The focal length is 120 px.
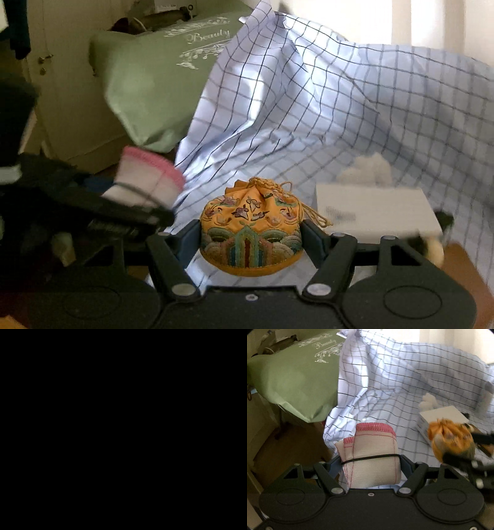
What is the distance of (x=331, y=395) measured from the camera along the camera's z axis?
268mm

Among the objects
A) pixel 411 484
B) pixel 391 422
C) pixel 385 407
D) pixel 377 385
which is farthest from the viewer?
pixel 377 385

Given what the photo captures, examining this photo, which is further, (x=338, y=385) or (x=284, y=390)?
(x=338, y=385)

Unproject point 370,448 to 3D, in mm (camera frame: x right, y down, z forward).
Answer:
(-1, 20, 123)

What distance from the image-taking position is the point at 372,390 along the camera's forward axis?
0.396m

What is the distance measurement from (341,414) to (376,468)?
0.264 m

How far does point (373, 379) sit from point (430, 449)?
33.9 centimetres

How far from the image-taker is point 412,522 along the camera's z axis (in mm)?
36

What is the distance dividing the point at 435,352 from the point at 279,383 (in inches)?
22.71

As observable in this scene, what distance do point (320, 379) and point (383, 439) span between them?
0.224 metres

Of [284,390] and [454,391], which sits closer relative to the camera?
[284,390]

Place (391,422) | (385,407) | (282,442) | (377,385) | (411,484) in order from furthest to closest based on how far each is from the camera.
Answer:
1. (282,442)
2. (377,385)
3. (385,407)
4. (391,422)
5. (411,484)

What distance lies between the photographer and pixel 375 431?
0.437 feet

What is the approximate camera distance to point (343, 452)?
125mm

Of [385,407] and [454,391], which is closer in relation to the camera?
[385,407]

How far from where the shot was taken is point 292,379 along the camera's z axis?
0.686ft

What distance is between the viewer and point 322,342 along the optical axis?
0.862 feet

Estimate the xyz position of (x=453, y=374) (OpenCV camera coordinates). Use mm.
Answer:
(379, -255, 386)

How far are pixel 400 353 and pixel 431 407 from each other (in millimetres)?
297

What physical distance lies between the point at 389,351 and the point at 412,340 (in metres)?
0.123

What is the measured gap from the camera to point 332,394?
26.9 centimetres

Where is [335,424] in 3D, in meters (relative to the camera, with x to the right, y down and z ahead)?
(-0.111, -0.016, 0.348)

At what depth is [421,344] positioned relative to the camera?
1.178ft
